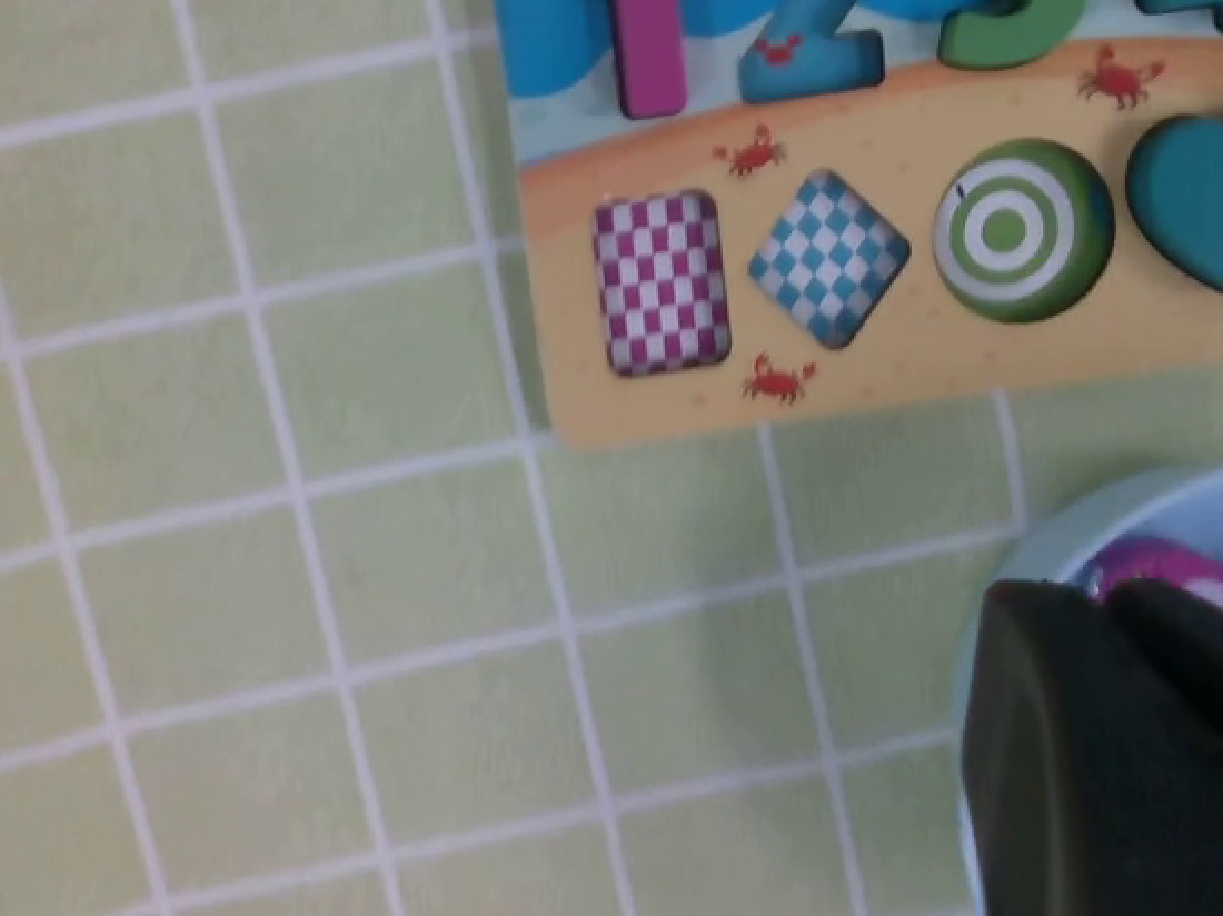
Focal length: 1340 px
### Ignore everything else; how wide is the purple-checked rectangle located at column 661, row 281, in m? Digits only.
0.024

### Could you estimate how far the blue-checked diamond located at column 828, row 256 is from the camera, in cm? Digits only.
25.4

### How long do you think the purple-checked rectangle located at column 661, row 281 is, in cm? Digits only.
3.3

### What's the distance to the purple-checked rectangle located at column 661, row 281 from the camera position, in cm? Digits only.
25.5

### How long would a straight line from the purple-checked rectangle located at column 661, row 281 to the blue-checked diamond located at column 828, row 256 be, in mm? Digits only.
32

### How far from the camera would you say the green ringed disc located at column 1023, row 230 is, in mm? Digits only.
255

